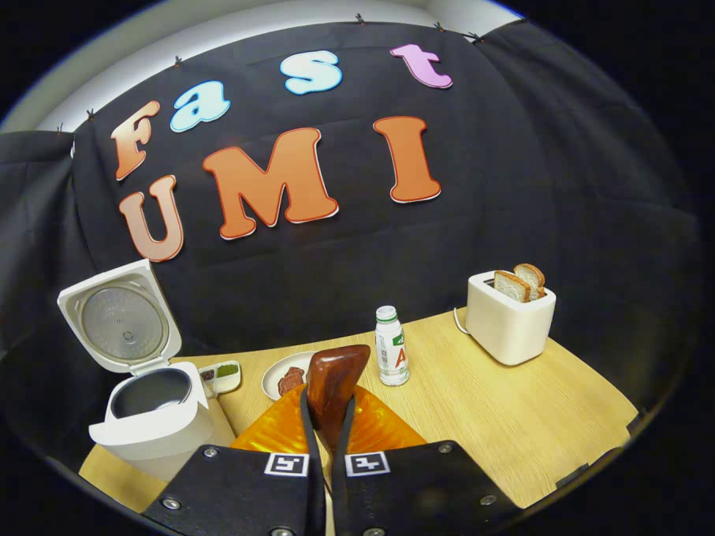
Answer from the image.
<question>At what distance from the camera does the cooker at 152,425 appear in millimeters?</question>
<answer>179</answer>
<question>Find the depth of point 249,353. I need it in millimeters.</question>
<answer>715</answer>
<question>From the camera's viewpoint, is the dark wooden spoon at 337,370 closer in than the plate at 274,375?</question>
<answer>Yes.</answer>
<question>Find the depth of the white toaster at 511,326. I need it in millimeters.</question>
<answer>410</answer>
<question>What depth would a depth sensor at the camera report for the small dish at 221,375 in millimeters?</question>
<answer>574</answer>
